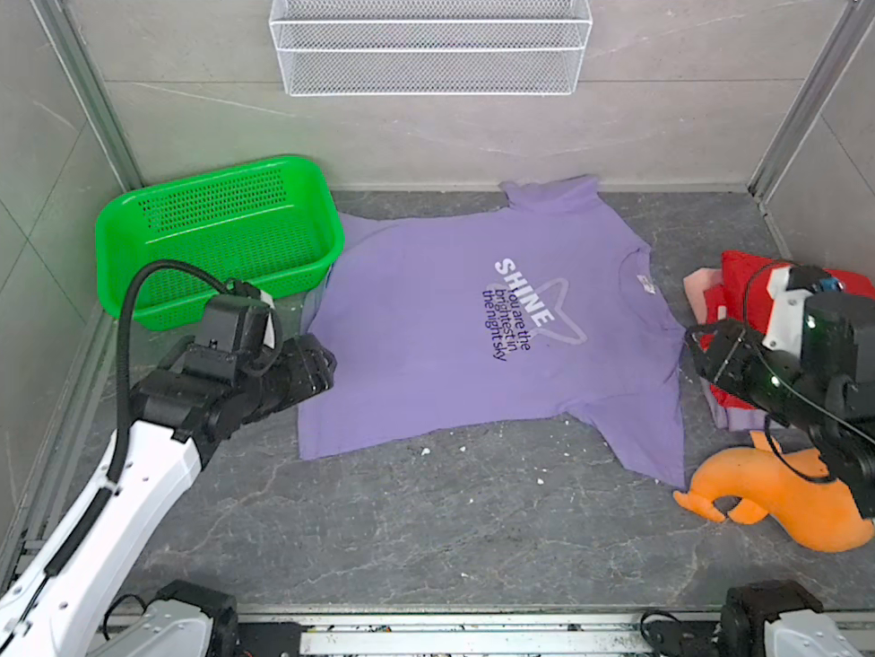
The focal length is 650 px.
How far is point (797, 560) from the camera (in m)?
0.822
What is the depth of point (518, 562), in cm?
82.3
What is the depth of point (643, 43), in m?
1.033
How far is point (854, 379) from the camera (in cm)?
50.5
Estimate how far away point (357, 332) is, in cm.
102.3
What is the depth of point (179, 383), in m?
0.556
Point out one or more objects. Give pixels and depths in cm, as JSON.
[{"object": "white wire mesh shelf", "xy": [319, 42], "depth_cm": 89.7}]
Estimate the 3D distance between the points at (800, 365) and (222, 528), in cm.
70.1
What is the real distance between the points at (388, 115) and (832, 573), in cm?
91.3
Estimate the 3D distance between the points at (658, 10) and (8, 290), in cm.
101.3
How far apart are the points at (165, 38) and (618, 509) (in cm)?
95.6
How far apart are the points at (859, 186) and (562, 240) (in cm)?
46.1
